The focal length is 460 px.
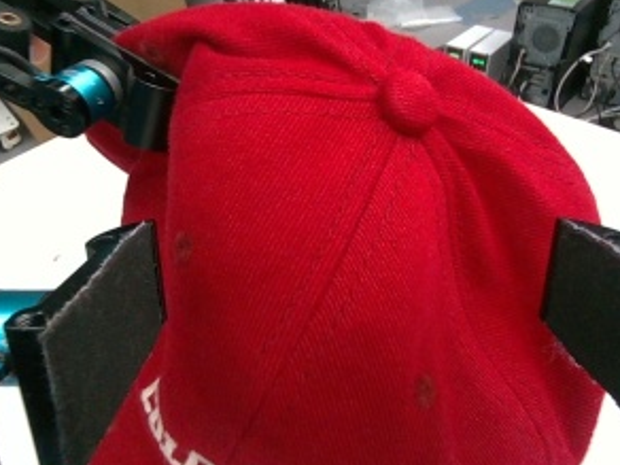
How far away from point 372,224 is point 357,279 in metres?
0.013

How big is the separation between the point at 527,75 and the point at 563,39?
156 millimetres

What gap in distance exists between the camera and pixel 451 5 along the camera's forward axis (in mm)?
2223

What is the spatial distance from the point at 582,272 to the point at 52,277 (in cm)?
35.3

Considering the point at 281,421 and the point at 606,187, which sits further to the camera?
the point at 606,187

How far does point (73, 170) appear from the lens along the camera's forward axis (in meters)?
0.437

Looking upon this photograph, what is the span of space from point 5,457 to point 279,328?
23.4 cm

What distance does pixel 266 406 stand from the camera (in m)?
0.107

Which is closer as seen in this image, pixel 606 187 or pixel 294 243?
pixel 294 243

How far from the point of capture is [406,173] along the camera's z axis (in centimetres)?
11.0

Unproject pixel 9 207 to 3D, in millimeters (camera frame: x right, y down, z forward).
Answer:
(-270, -23, 406)

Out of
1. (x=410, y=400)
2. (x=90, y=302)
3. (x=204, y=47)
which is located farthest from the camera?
(x=204, y=47)

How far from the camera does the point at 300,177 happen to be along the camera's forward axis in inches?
4.32

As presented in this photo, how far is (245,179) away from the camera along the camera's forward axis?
110mm

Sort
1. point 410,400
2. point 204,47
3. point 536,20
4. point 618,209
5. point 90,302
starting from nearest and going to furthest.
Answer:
point 90,302 < point 410,400 < point 204,47 < point 618,209 < point 536,20

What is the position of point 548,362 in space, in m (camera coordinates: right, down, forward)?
(0.051, 0.027, 0.099)

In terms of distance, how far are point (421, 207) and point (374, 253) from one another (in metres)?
0.017

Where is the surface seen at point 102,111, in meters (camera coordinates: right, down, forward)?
(-0.054, -0.032, 0.120)

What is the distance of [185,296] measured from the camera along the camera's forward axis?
11.4cm

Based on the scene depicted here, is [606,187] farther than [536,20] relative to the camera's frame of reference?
No

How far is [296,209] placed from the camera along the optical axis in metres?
0.108

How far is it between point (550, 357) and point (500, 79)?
1671 millimetres

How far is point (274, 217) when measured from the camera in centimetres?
10.8
